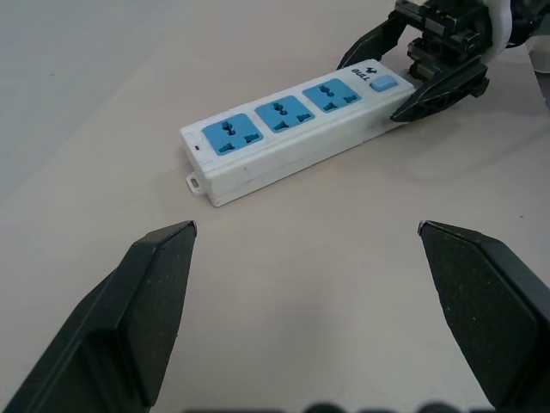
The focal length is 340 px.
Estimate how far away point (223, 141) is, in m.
0.227
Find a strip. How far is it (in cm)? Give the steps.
Location: (292, 130)
Edge pixels: (194, 169), (409, 83)
Span in the image = √((409 − 194)² + (169 − 83)²) = 232 px
Physical span ≈ 16.9 cm
Distance = focal length × physical span / span in the image = 340 × 16.9 / 232 = 24.8 cm
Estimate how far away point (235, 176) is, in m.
0.221
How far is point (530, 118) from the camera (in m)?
0.272
